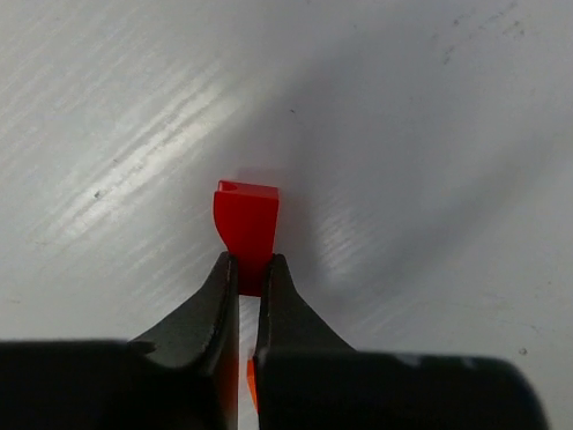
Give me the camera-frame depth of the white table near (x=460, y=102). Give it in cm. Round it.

Roughly 14 centimeters.

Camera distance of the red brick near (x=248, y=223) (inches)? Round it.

5 inches, roughly.

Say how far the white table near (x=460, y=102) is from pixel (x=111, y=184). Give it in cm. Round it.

Around 11 centimeters, point to point.

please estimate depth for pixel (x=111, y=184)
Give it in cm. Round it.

14 centimeters, roughly.

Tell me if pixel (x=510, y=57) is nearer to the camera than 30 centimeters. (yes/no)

yes

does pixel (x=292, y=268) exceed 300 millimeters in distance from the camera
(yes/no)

no

